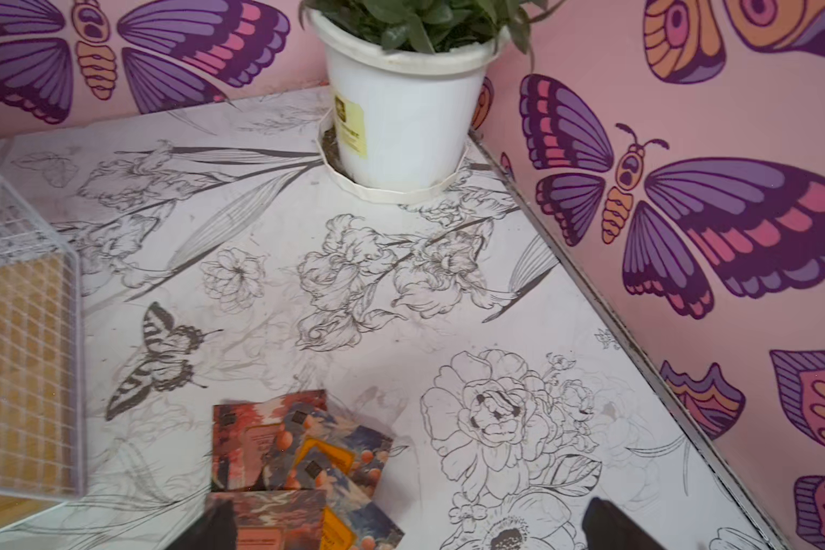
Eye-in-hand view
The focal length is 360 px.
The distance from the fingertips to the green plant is 252 mm.
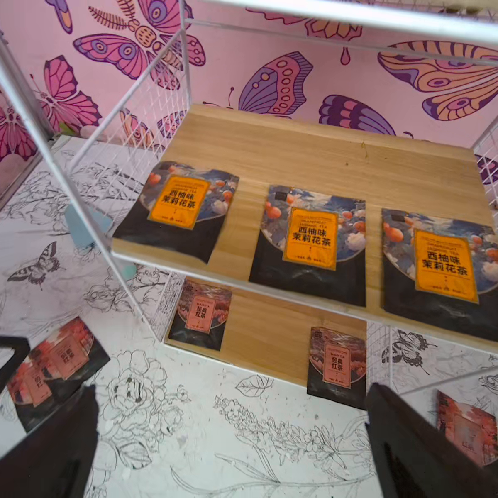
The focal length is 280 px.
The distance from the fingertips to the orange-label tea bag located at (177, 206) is 166 mm.
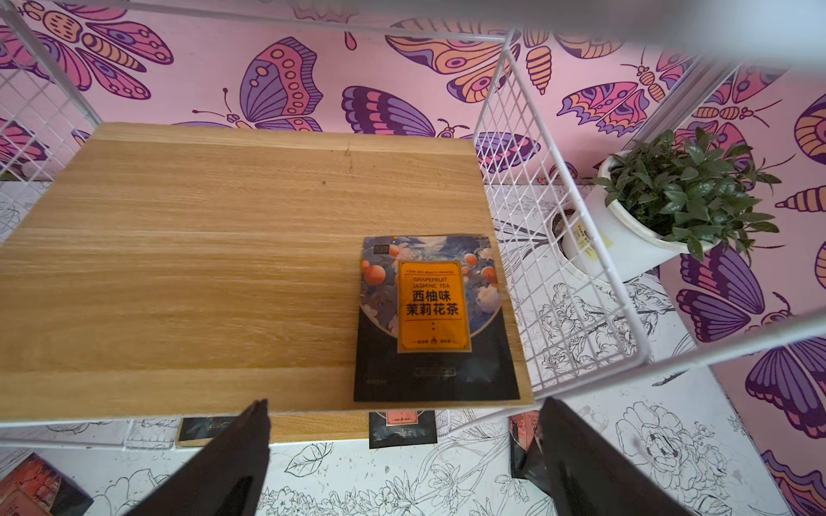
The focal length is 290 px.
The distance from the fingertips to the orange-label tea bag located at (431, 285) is 80 mm.
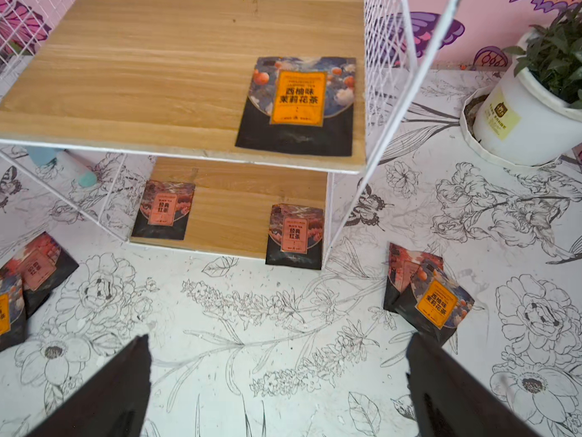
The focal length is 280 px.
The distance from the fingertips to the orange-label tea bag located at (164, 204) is 389 mm.
